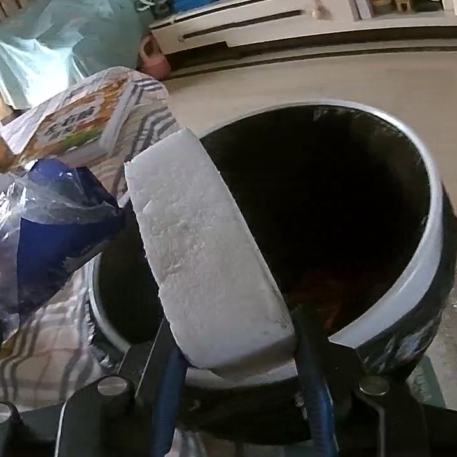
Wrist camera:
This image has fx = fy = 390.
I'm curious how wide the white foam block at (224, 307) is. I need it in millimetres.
29
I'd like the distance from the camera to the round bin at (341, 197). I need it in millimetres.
282
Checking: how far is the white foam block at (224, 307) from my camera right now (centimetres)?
9.6
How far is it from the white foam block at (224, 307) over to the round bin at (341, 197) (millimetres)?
205
